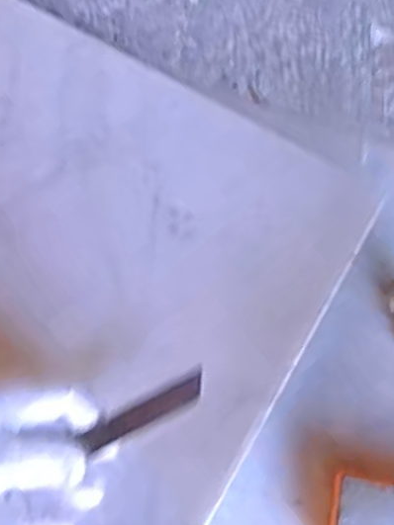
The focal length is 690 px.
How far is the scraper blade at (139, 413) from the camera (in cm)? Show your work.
Opposite edges: (80, 446), (202, 382)
Real size ≈ 8.2 cm
Apparent size = sqrt((202 - 80)^2 + (446 - 382)^2) = 138 px
Depth = focal length * real size / apparent size = 690 * 8.2 / 138 = 41.0 cm
